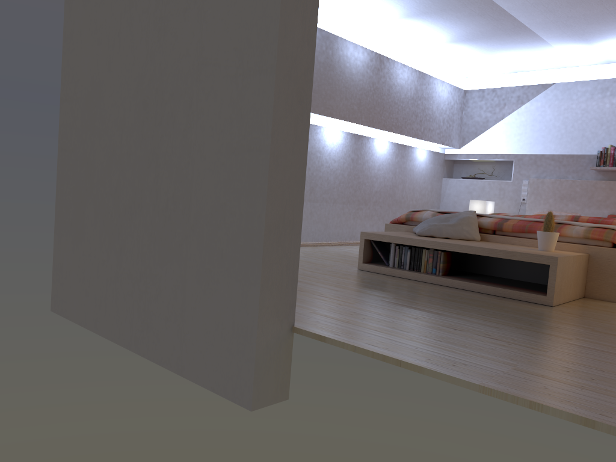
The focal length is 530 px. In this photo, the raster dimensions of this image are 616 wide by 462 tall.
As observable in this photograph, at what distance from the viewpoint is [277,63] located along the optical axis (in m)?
2.07

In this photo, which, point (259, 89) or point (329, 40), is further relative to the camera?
point (329, 40)

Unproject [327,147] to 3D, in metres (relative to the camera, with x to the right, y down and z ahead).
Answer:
(0.21, -0.92, 5.86)

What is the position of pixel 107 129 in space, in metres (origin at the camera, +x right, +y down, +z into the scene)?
(-1.12, -0.57, 2.99)

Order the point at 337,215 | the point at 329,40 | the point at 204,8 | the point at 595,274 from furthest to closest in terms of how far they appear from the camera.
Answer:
1. the point at 337,215
2. the point at 329,40
3. the point at 595,274
4. the point at 204,8

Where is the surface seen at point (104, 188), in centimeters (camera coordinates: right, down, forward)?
(-115, -24, 301)

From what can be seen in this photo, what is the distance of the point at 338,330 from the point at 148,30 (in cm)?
177

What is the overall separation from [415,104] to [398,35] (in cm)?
105

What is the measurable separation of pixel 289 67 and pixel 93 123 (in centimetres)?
153

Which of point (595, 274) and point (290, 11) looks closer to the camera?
point (290, 11)

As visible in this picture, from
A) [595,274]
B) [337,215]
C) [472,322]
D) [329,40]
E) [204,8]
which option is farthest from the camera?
[337,215]

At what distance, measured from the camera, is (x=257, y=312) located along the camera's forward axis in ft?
7.01

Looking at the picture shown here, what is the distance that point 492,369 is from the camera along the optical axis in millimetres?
1895

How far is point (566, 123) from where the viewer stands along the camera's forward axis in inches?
262

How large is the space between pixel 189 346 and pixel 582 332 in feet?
6.19

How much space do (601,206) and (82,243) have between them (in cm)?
572

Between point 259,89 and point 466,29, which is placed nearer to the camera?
point 259,89

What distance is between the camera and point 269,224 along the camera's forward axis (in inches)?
83.7

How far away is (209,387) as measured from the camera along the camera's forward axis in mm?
2347

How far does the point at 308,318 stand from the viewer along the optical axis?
245 cm

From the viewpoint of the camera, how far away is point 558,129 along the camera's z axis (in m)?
6.71

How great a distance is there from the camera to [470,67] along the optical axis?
699 centimetres

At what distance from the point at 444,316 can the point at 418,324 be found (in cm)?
28
